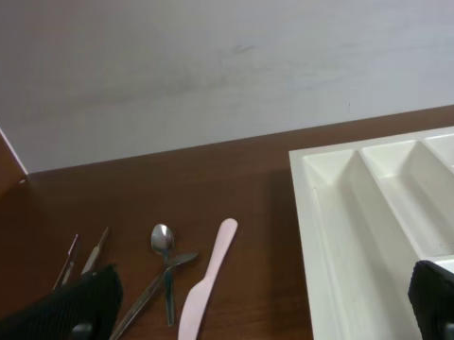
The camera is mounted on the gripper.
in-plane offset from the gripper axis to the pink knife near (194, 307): left by 7.1 centimeters / down by 17.7 centimeters
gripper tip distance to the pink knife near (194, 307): 23.4 centimeters
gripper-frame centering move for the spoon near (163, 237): left by 12.6 centimeters / down by 16.2 centimeters
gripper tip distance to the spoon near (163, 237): 30.5 centimeters
